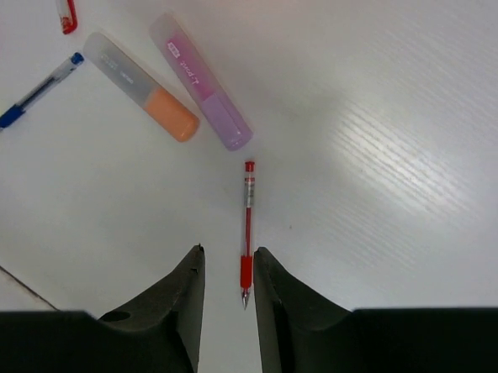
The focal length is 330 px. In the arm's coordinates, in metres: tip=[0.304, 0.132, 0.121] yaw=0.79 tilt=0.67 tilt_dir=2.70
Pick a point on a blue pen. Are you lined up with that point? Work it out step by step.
Blue pen: pixel (71, 65)
Where the gripper would land if lowered straight down: (271, 194)
Offset right in the image ≈ -0.178 m
Offset up in the image ≈ 0.109 m
Image right, in the arm's axes = (cos(yaw), sin(yaw)) = (cos(0.79), sin(0.79)) = (0.704, 0.710)
Image up, in the arm's axes = (-sin(yaw), cos(yaw)) = (-0.710, 0.704)
Move = offset right * image right + offset up * image up = -0.178 * (0.704, 0.710) + 0.109 * (-0.710, 0.704) = (-0.203, -0.050) m
New position = tip + move = (0.304, 0.132) + (-0.203, -0.050) = (0.101, 0.082) m
Distance to move = sqrt((-0.203)^2 + (-0.050)^2) = 0.209 m
Lined up (within 0.02 m)? 0.209 >= 0.02, so no
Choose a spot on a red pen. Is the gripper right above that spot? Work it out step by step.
Red pen: pixel (246, 260)
Where the gripper would land if lowered straight down: (271, 194)
Offset right in the image ≈ -0.020 m
Offset up in the image ≈ -0.061 m
Image right, in the arm's axes = (cos(yaw), sin(yaw)) = (cos(0.79), sin(0.79)) = (0.704, 0.710)
Image up, in the arm's axes = (-sin(yaw), cos(yaw)) = (-0.710, 0.704)
Move = offset right * image right + offset up * image up = -0.020 * (0.704, 0.710) + (-0.061) * (-0.710, 0.704) = (0.029, -0.057) m
New position = tip + move = (0.304, 0.132) + (0.029, -0.057) = (0.333, 0.075) m
Distance to move = sqrt(0.029^2 + (-0.057)^2) = 0.064 m
Lined up (within 0.02 m)? 0.064 >= 0.02, so no
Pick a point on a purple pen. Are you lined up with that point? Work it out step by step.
Purple pen: pixel (182, 56)
Where the gripper would land if lowered straight down: (271, 194)
Offset right in the image ≈ -0.070 m
Offset up in the image ≈ 0.109 m
Image right, in the arm's axes = (cos(yaw), sin(yaw)) = (cos(0.79), sin(0.79)) = (0.704, 0.710)
Image up, in the arm's axes = (-sin(yaw), cos(yaw)) = (-0.710, 0.704)
Move = offset right * image right + offset up * image up = -0.070 * (0.704, 0.710) + 0.109 * (-0.710, 0.704) = (-0.127, 0.027) m
New position = tip + move = (0.304, 0.132) + (-0.127, 0.027) = (0.177, 0.159) m
Distance to move = sqrt((-0.127)^2 + 0.027^2) = 0.130 m
Lined up (within 0.02 m)? 0.130 >= 0.02, so no
